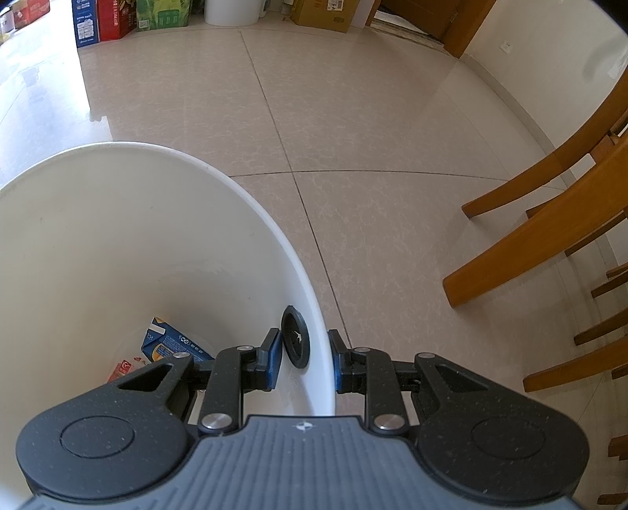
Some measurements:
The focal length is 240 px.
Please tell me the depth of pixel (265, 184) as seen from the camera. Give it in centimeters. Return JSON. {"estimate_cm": 52}
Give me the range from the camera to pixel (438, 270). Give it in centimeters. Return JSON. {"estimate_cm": 54}
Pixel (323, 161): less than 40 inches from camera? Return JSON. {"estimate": true}
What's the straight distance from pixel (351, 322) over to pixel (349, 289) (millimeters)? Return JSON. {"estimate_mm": 64}
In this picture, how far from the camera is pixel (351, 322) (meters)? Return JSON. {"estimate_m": 0.45}
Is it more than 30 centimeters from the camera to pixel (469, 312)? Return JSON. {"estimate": true}
